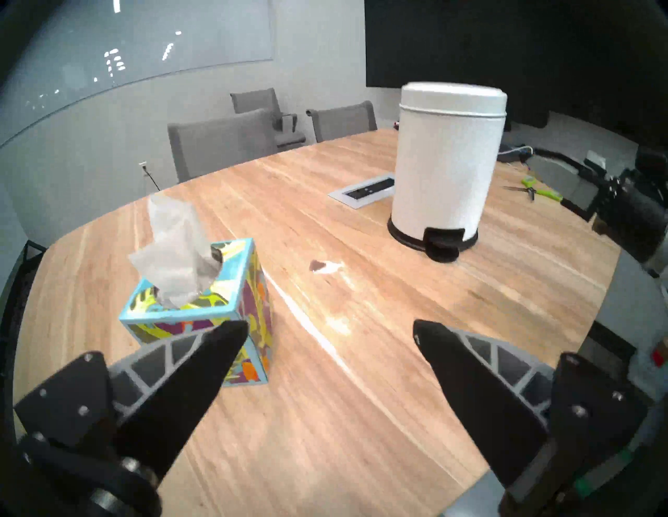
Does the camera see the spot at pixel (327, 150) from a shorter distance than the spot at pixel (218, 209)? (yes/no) No
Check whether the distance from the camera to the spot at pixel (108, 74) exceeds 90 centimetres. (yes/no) Yes
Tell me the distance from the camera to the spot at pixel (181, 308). 21 centimetres from the camera.
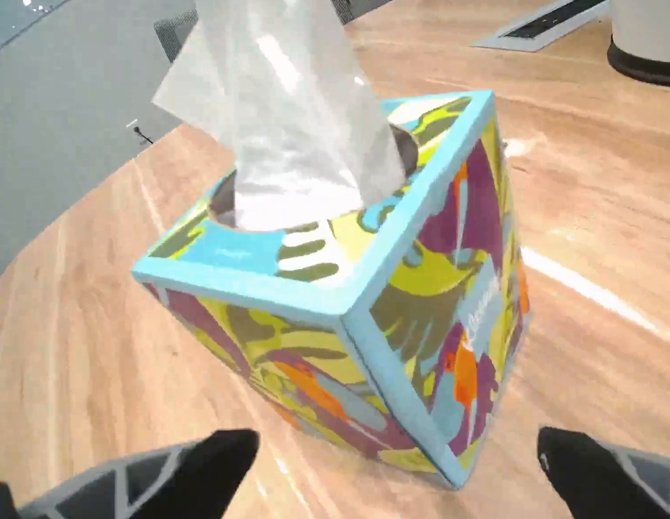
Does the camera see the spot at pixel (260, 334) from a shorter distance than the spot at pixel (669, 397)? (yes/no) Yes
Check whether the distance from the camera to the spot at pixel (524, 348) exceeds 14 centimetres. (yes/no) Yes
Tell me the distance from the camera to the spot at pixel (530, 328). 22 centimetres from the camera.
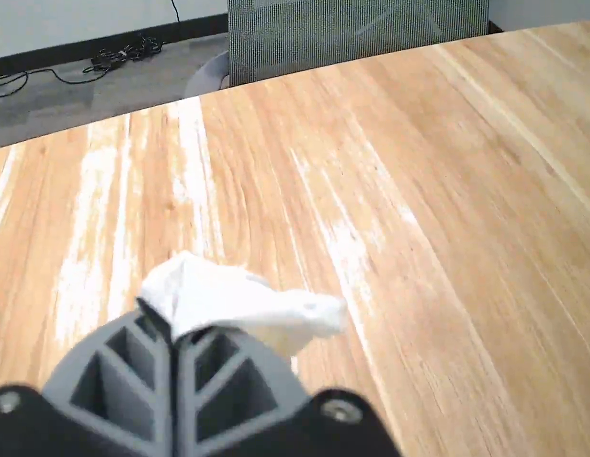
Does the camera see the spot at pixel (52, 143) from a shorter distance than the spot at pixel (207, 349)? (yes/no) No
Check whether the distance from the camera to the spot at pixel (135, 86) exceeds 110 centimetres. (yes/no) Yes
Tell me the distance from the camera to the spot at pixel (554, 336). 39 centimetres from the camera.
